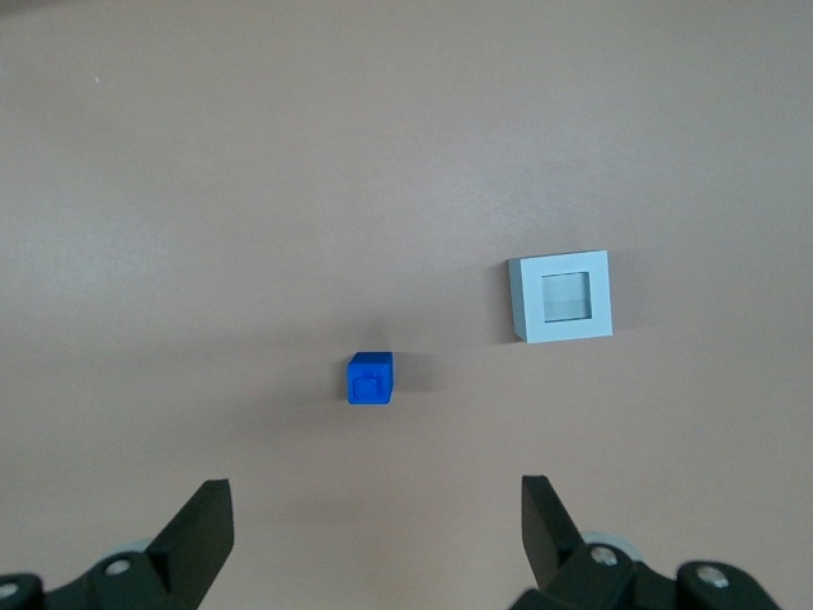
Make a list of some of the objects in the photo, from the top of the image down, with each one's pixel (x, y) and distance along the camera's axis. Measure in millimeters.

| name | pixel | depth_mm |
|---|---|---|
| light blue square block | [560, 296] | 520 |
| blue cube | [370, 375] | 534 |

